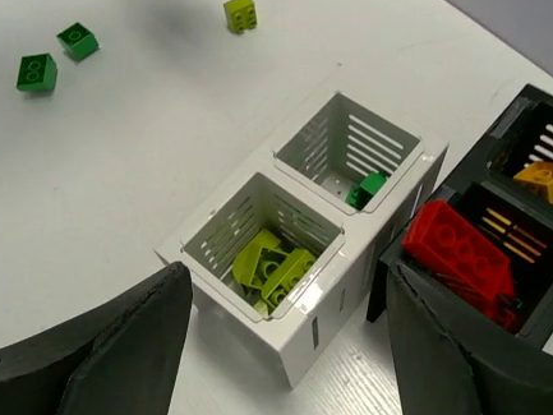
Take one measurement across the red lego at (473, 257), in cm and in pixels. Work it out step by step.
Real size ≈ 3.7 cm
Edge pixels: (449, 286), (488, 240)
Size in the image = √((488 - 449)² + (286 - 240)²) = 60 px
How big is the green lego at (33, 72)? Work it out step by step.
Real size ≈ 3.9 cm
Edge pixels: (19, 72), (56, 72)
Size in the image = 56 - 19 = 37 px
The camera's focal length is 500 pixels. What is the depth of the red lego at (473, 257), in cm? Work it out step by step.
Depth = focal length × real size / size in the image = 500 × 3.7 / 60 = 30.8 cm
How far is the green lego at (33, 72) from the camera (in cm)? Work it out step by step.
Depth = focal length × real size / size in the image = 500 × 3.9 / 37 = 52.7 cm
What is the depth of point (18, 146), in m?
0.531
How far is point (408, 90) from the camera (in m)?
0.546
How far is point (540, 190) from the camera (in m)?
0.383
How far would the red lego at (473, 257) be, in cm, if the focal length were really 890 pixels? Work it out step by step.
Depth = focal length × real size / size in the image = 890 × 3.7 / 60 = 54.9 cm
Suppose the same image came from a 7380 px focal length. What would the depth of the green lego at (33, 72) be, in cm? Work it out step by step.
Depth = focal length × real size / size in the image = 7380 × 3.9 / 37 = 777.9 cm
